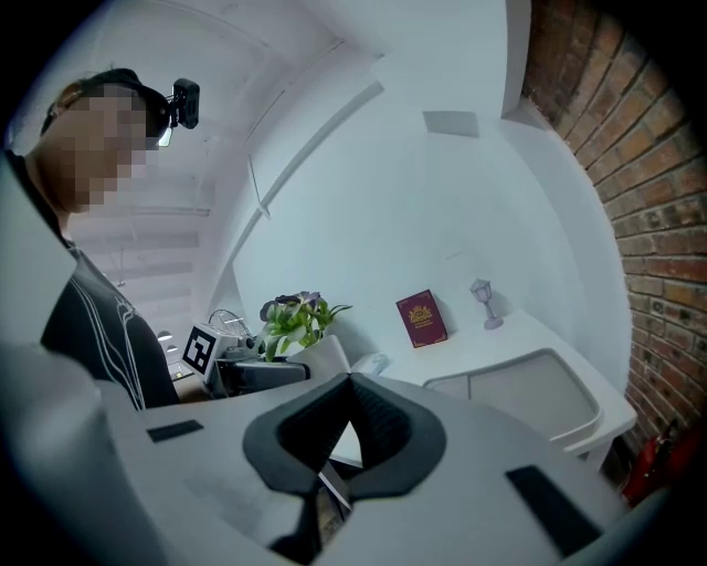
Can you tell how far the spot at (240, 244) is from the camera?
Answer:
155 centimeters
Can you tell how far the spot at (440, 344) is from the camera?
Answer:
60 centimeters
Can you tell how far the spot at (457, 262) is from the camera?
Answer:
61 centimeters
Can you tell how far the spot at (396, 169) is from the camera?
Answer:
68 centimeters
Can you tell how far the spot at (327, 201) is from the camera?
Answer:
91 centimeters
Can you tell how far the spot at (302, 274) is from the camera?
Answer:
108 centimeters
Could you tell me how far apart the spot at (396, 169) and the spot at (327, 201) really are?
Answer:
42 centimeters
